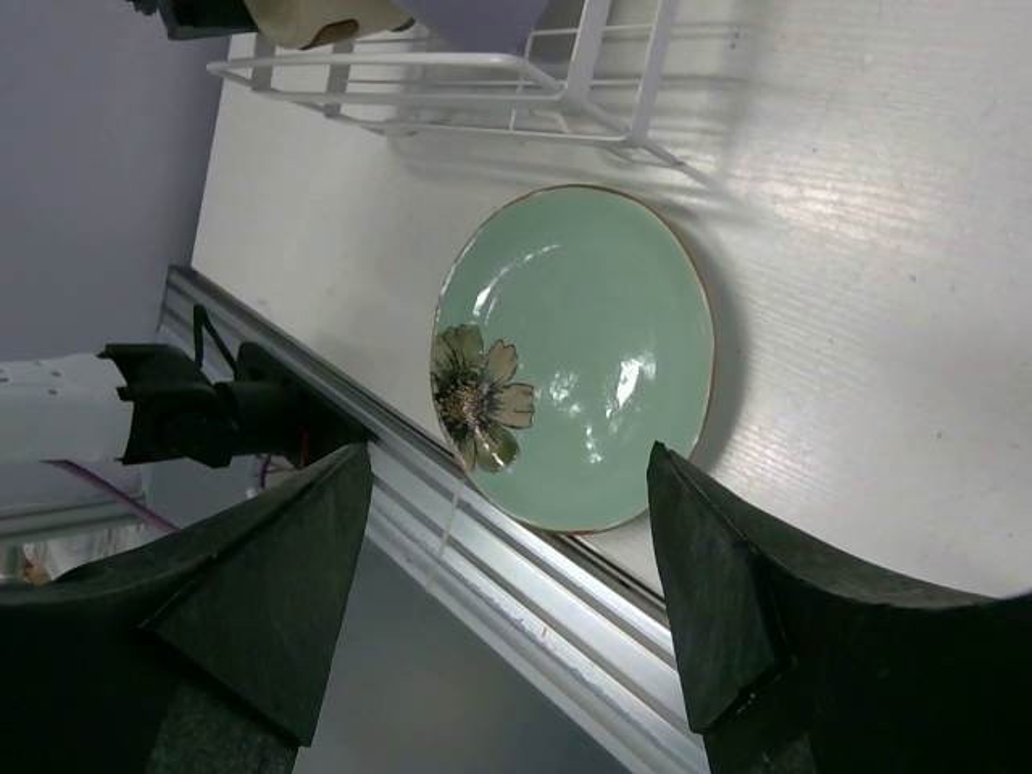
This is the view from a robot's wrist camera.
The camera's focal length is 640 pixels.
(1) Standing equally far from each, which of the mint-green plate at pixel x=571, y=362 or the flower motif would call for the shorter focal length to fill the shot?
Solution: The mint-green plate
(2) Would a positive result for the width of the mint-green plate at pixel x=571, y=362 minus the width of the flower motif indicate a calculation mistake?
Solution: No
